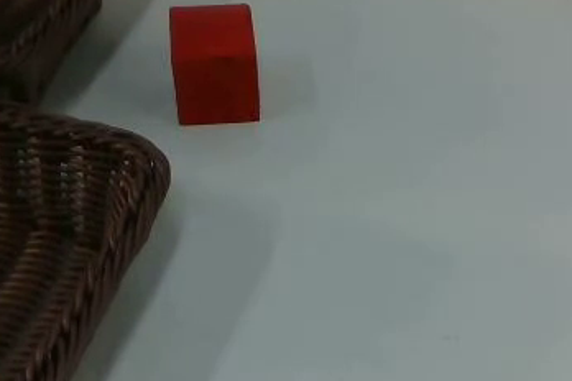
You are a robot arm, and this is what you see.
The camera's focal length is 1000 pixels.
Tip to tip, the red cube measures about 0.067 m.
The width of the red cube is 0.048 m.
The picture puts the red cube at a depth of 0.564 m.
